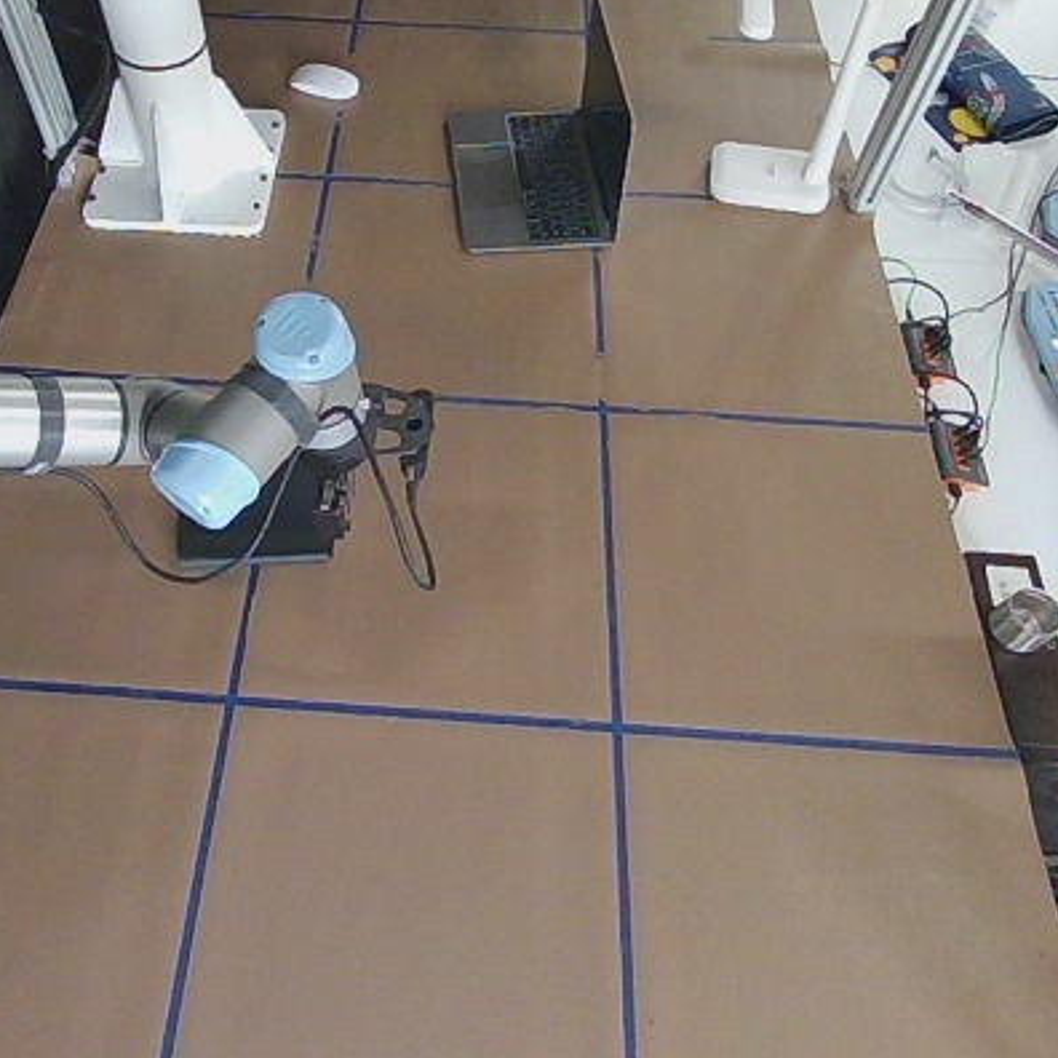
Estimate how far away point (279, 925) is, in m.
0.90
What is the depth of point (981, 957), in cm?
88.7
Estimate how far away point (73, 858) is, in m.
0.94
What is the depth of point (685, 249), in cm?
140.0
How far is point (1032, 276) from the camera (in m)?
1.50
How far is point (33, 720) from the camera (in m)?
1.01
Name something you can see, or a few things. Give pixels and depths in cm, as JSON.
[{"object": "white computer mouse", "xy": [308, 78], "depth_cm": 159.0}, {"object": "white desk lamp", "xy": [744, 174], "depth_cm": 145.2}, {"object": "orange black adapter box", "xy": [931, 348], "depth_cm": 137.9}, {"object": "black box under cup", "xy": [1043, 709], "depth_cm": 105.7}, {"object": "metal cup", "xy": [1021, 621], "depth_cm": 108.2}, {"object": "navy space pattern pouch", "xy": [984, 94], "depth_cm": 172.3}]
